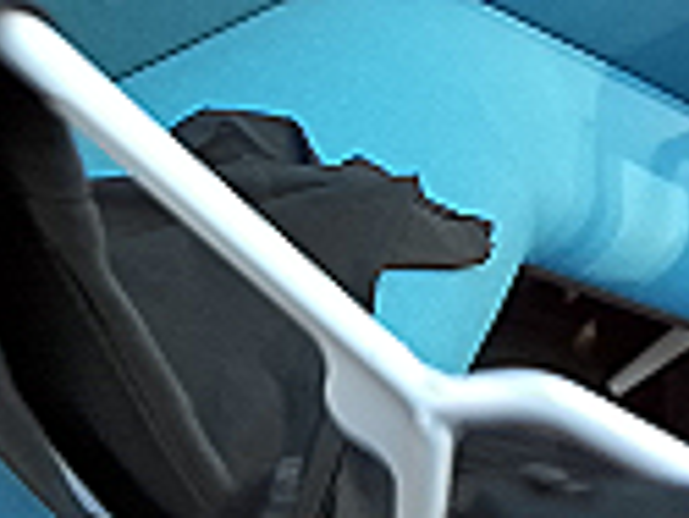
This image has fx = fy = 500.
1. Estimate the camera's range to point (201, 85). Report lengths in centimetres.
The distance between the lens and point (201, 85) is 56.1 centimetres.
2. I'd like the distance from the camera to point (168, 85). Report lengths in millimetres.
Point (168, 85) is at a depth of 545 millimetres.
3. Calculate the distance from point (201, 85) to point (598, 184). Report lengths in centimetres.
Measured point to point, point (201, 85) and point (598, 184) are 60.0 centimetres apart.
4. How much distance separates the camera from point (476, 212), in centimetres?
The distance from the camera to point (476, 212) is 63.3 centimetres.
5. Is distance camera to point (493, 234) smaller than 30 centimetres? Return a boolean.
false
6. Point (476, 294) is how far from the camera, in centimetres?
The camera is separated from point (476, 294) by 56.2 centimetres.
